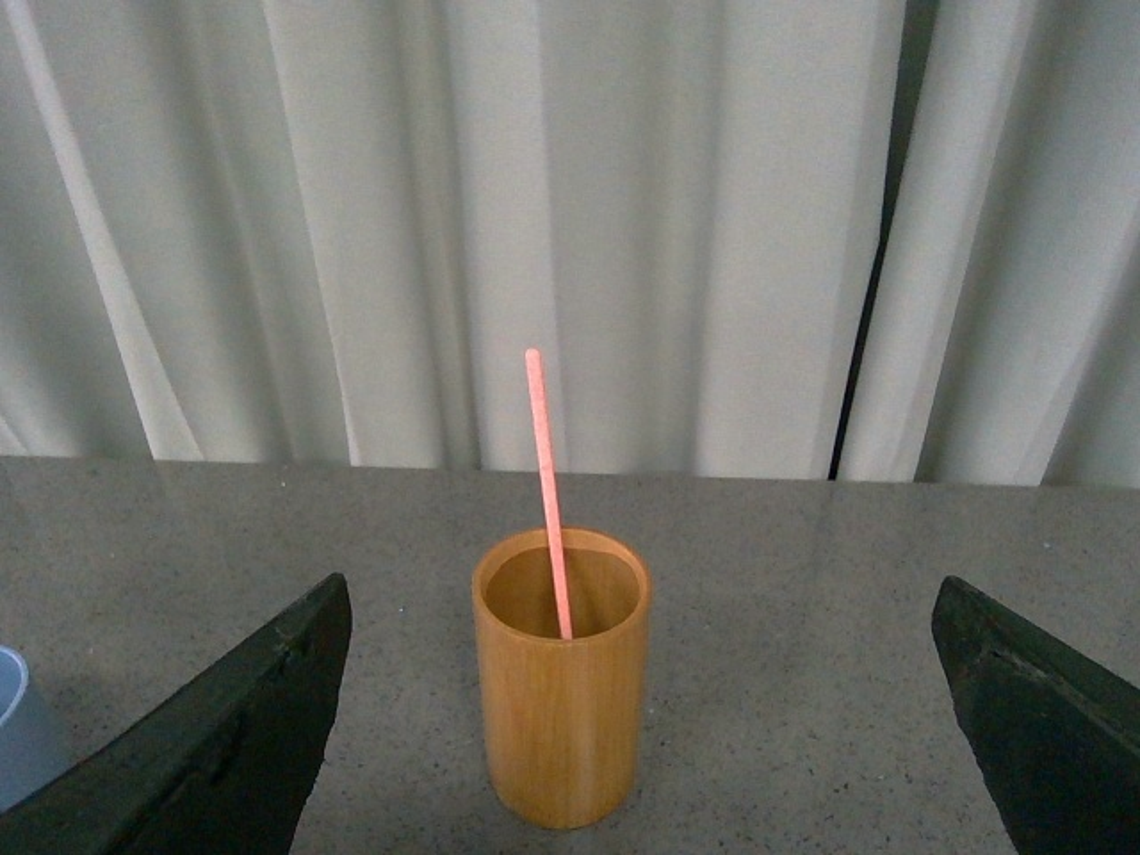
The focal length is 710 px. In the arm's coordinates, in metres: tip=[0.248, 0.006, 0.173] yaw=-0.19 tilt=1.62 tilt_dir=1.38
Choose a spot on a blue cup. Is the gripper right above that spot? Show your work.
Blue cup: pixel (32, 749)
Going straight down, the gripper lands: below the picture
Offset right in the picture ≈ -0.253 m
Offset up in the picture ≈ 0.135 m
Picture right, in the arm's axes = (cos(yaw), sin(yaw)) = (cos(-0.19), sin(-0.19)) = (0.982, -0.189)
Picture up, in the arm's axes = (-sin(yaw), cos(yaw)) = (0.189, 0.982)
Move = offset right * picture right + offset up * picture up = -0.253 * (0.982, -0.189) + 0.135 * (0.189, 0.982) = (-0.223, 0.180) m
Target = tip + move = (0.248, 0.006) + (-0.223, 0.180) = (0.025, 0.186) m
Distance to move = sqrt((-0.223)^2 + 0.180^2) = 0.287 m
Lined up (within 0.02 m)? 0.287 >= 0.02, so no
